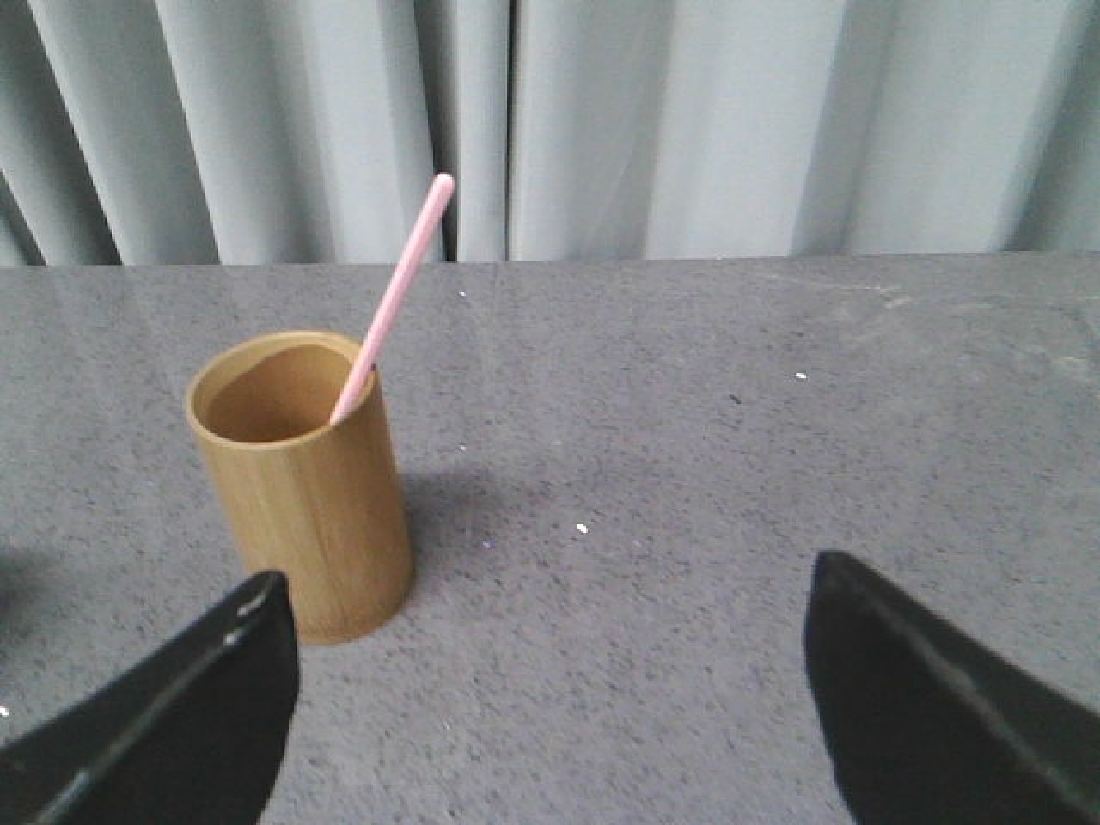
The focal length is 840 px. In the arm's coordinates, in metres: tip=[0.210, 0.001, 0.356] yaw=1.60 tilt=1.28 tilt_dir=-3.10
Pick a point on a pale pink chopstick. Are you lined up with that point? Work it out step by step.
Pale pink chopstick: pixel (440, 189)
Spot straight below the gripper: below the picture
Error right in the picture ≈ -0.045 m
Error up in the picture ≈ 0.235 m
Picture right, in the arm's axes = (cos(yaw), sin(yaw)) = (cos(1.60), sin(1.60)) = (-0.029, 1.000)
Picture up, in the arm's axes = (-sin(yaw), cos(yaw)) = (-1.000, -0.029)
Move = error right × picture right + error up × picture up = -0.045 × (-0.029, 1.000) + 0.235 × (-1.000, -0.029) = (-0.234, -0.052) m
New position = tip + move = (0.210, 0.001) + (-0.234, -0.052) = (-0.024, -0.051) m
Distance to move = √((-0.234)² + (-0.052)²) = 0.240 m
Lined up (within 0.02 m)? 0.240 ≥ 0.02, so no
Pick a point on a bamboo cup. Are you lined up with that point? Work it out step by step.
Bamboo cup: pixel (306, 488)
Spot straight below the gripper: below the picture
Error right in the picture ≈ -0.111 m
Error up in the picture ≈ 0.179 m
Picture right, in the arm's axes = (cos(yaw), sin(yaw)) = (cos(1.60), sin(1.60)) = (-0.029, 1.000)
Picture up, in the arm's axes = (-sin(yaw), cos(yaw)) = (-1.000, -0.029)
Move = error right × picture right + error up × picture up = -0.111 × (-0.029, 1.000) + 0.179 × (-1.000, -0.029) = (-0.176, -0.116) m
New position = tip + move = (0.210, 0.001) + (-0.176, -0.116) = (0.034, -0.115) m
Distance to move = √((-0.176)² + (-0.116)²) = 0.211 m
Lined up (within 0.02 m)? 0.211 ≥ 0.02, so no
